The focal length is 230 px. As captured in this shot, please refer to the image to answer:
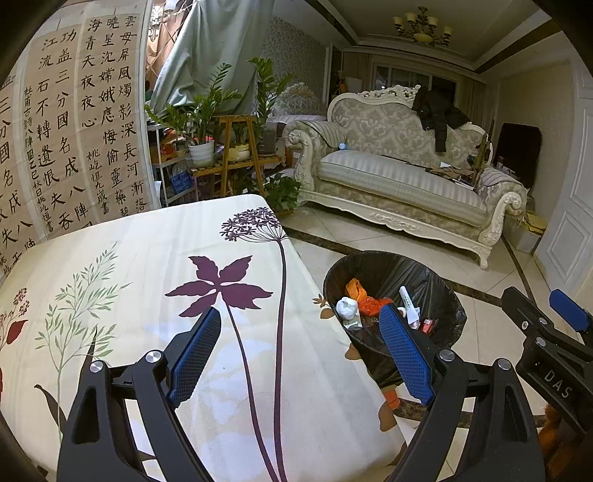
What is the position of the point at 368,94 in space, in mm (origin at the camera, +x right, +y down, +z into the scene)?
(695, -1557, 1825)

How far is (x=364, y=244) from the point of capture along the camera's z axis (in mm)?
1508

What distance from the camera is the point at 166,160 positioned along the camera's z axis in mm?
1170

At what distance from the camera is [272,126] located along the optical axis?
1255 millimetres

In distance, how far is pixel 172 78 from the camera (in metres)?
0.889

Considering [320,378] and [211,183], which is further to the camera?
[211,183]

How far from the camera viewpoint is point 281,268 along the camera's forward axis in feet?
1.023

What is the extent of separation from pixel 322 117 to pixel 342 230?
61.67 inches

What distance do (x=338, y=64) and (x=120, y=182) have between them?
17.923 ft

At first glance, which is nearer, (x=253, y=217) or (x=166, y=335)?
(x=166, y=335)

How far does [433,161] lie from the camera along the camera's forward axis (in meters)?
1.663

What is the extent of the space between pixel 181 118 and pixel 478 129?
2.421 metres

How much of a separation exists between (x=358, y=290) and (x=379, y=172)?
1.197 m

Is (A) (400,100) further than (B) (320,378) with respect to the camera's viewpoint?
Yes

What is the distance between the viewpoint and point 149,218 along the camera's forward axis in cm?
41.6

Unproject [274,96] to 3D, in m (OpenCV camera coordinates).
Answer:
(-0.151, -0.909, 1.133)

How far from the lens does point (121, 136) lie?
0.693 m

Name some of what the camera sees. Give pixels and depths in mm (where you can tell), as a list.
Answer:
- calligraphy screen (67, 141)
- black bag (445, 293): 399 mm
- floral cloth (148, 267): 296 mm
